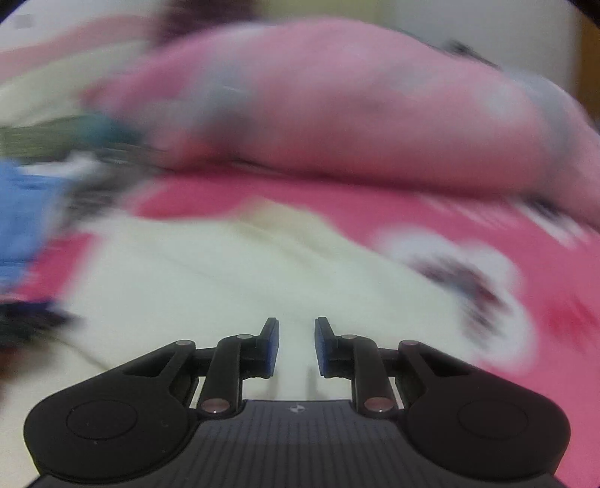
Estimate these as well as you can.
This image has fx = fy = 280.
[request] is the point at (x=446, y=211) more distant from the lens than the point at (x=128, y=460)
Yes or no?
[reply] Yes
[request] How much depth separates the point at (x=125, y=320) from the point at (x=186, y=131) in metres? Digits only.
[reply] 0.192
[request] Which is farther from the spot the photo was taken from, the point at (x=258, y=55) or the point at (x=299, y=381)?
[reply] point at (x=258, y=55)
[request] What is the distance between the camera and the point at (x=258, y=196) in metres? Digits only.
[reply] 0.422
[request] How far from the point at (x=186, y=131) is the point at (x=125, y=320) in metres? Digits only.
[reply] 0.332
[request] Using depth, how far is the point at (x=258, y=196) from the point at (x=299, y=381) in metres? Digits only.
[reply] 0.306
